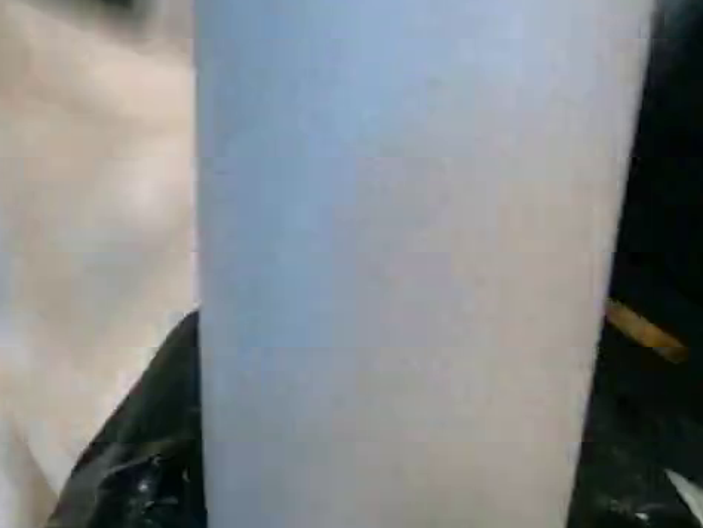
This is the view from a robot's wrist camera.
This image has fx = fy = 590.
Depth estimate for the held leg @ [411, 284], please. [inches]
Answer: 2.2
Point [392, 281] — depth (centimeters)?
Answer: 5.5
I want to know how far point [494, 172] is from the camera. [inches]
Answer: 2.1
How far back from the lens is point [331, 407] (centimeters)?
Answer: 5.7
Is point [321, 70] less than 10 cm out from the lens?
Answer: yes
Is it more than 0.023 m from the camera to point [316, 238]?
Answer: yes
